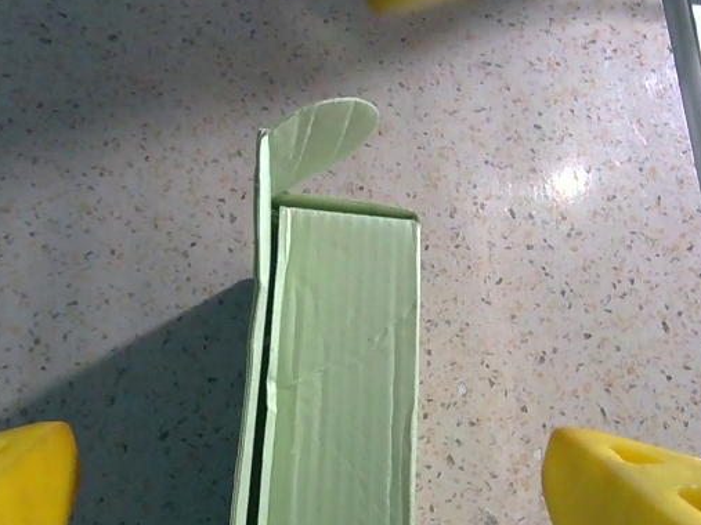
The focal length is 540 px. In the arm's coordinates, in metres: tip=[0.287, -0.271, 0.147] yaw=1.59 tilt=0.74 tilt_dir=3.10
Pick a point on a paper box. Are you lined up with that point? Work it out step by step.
Paper box: pixel (343, 386)
Going straight down, the gripper lands at: (300, 445)
Offset right in the picture ≈ 0.010 m
Offset up in the picture ≈ 0.014 m
Picture right, in the arm's axes = (cos(yaw), sin(yaw)) = (cos(1.59), sin(1.59)) = (-0.019, 1.000)
Picture up, in the arm's axes = (-sin(yaw), cos(yaw)) = (-1.000, -0.019)
Move = offset right × picture right + offset up × picture up = 0.010 × (-0.019, 1.000) + 0.014 × (-1.000, -0.019) = (-0.014, 0.010) m
Target = tip + move = (0.287, -0.271) + (-0.014, 0.010) = (0.273, -0.261) m
Distance to move = √((-0.014)² + 0.010²) = 0.017 m
Lined up (within 0.02 m)? 0.017 < 0.02, so yes
